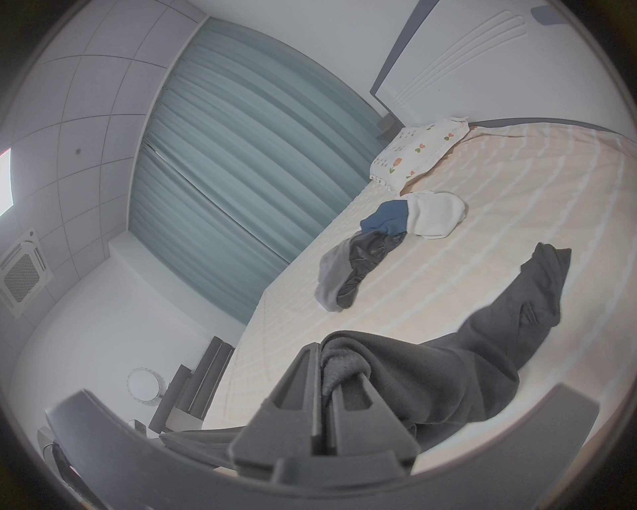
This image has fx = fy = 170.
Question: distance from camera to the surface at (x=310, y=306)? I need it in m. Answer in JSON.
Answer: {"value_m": 0.68}

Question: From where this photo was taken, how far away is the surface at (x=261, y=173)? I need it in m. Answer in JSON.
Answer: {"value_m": 1.50}

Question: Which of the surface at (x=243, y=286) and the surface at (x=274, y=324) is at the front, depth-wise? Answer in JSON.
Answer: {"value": "surface at (x=274, y=324)"}

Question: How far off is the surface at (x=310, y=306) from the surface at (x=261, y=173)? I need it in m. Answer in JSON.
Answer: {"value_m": 1.39}

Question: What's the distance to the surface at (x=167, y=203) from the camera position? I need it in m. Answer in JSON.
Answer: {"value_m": 1.73}

